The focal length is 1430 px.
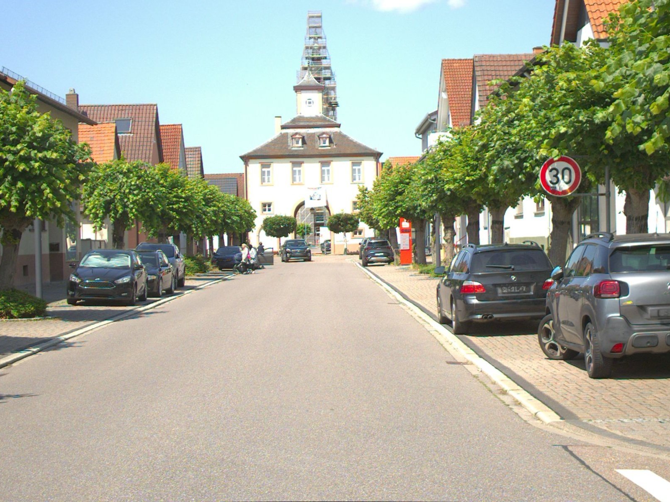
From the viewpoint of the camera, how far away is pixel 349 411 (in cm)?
1353

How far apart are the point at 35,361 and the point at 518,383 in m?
8.21

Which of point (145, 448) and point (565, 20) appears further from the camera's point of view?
point (565, 20)

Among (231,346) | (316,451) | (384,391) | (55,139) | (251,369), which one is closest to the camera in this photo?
(316,451)

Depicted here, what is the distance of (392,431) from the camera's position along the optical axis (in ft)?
39.2

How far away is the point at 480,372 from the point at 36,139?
14.8 meters

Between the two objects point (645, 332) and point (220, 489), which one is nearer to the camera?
point (220, 489)

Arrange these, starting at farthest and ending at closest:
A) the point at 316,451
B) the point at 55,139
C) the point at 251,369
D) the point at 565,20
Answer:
the point at 565,20, the point at 55,139, the point at 251,369, the point at 316,451

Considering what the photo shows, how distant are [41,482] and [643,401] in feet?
23.3

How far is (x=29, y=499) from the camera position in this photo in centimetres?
857

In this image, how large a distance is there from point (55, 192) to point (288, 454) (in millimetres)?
20474

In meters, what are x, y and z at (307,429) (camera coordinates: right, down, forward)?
(-0.23, 1.49, 12.07)

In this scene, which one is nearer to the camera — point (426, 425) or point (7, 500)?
point (7, 500)

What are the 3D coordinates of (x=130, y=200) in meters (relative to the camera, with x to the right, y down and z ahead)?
(-6.69, -1.65, 47.00)

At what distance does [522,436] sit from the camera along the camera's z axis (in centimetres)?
1172

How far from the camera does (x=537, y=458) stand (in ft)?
34.5

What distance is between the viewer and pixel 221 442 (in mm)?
11116

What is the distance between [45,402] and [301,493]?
6.79m

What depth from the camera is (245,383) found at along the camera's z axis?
16.2 meters

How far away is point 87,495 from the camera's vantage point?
865cm

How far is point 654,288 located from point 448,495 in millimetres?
7607

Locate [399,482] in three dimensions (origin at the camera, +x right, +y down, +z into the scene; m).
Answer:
(0.42, 1.49, 9.28)

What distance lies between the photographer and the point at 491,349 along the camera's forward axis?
21.2 meters
